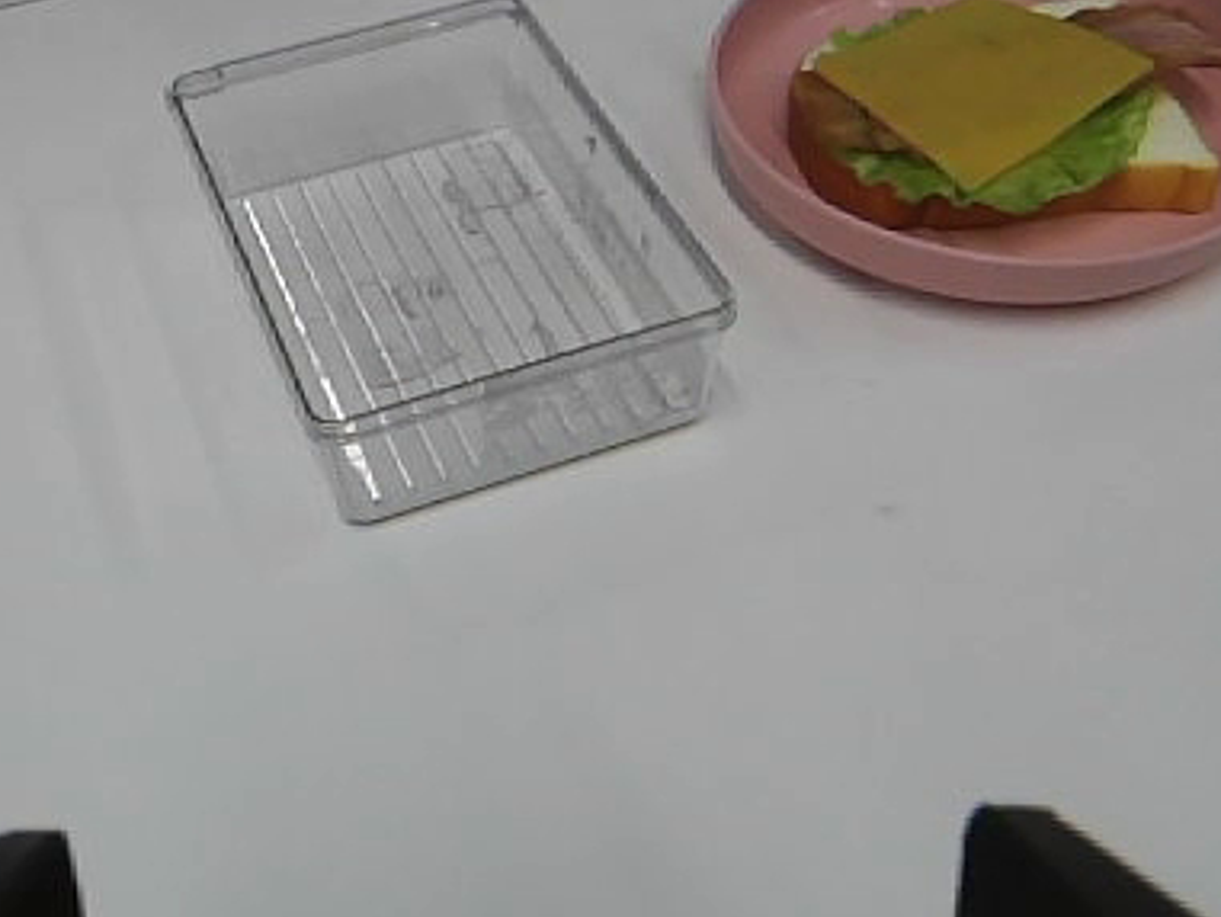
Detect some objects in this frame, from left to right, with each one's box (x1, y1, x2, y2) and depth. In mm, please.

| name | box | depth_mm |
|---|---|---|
| bacon strip | [792, 71, 913, 151] | 551 |
| green lettuce leaf | [833, 10, 1157, 215] | 538 |

